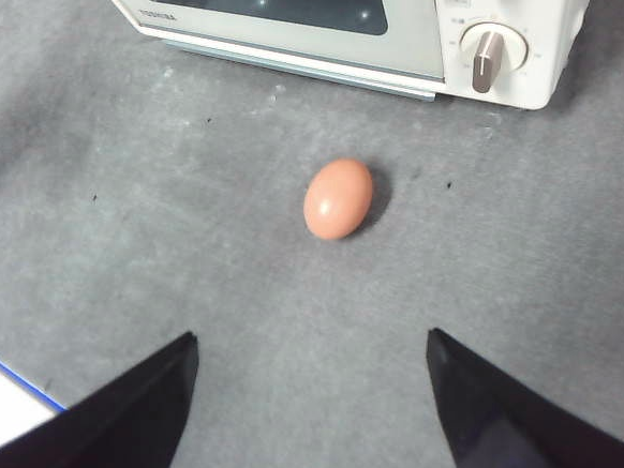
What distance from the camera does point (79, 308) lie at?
1.280 feet

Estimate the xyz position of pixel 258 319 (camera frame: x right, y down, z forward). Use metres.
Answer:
(-0.037, 0.060, 0.339)

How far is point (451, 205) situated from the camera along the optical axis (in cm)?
32.5

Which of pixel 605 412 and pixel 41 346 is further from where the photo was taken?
pixel 41 346

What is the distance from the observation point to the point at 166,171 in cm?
41.5

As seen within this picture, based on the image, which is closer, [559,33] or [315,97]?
[559,33]

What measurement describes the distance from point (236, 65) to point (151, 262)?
0.631 feet

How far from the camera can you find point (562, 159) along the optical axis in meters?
0.313

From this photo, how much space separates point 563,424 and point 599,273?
9.51 inches

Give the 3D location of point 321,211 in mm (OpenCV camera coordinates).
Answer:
(6, -15, 318)

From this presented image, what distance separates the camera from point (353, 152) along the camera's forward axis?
365 millimetres

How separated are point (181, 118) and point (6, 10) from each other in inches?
13.76

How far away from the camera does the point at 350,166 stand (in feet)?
1.067

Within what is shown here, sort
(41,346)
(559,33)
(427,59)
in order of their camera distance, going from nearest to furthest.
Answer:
1. (559,33)
2. (427,59)
3. (41,346)

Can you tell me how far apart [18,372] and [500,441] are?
40.8 centimetres

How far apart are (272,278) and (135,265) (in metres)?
0.121

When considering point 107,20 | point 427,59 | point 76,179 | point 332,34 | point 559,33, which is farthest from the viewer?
point 107,20

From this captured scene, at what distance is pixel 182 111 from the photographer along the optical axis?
0.436 m

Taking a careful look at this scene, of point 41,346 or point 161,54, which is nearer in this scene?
point 41,346

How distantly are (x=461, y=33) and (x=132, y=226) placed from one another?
0.289 metres

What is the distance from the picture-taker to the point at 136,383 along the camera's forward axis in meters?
0.094

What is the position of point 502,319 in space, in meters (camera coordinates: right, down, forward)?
(0.113, 0.051, 0.290)

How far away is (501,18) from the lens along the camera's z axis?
9.74 inches
